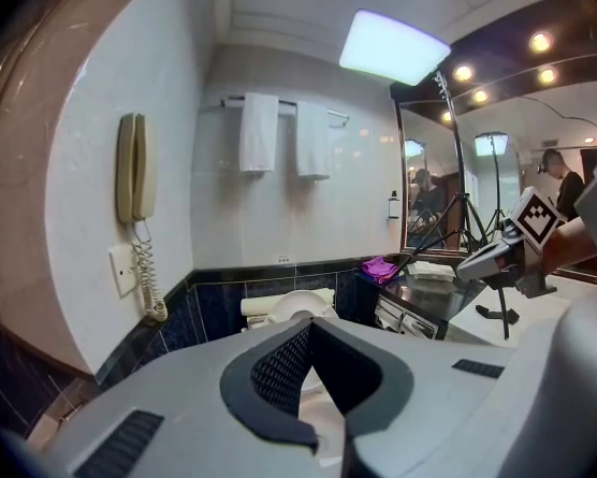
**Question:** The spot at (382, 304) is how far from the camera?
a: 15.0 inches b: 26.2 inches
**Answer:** b

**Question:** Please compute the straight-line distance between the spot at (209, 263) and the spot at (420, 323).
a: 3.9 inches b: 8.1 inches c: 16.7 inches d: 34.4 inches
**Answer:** d

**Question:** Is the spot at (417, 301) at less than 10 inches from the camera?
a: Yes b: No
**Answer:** b

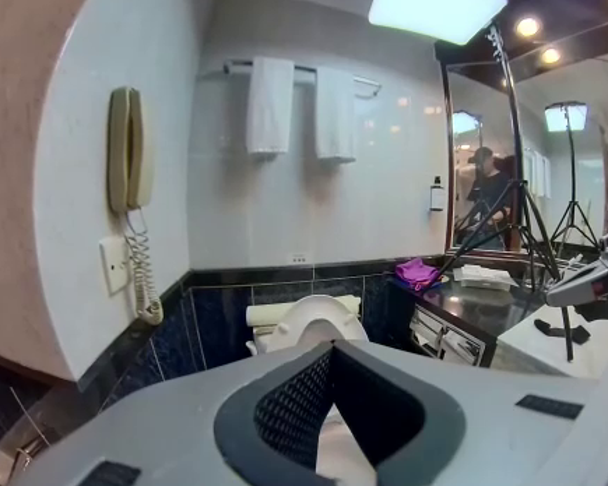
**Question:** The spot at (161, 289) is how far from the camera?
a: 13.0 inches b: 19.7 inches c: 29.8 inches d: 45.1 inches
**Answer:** b

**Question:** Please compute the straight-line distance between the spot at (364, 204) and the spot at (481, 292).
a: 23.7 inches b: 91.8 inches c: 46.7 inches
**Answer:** a

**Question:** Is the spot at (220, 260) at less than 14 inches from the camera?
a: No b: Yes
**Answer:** a

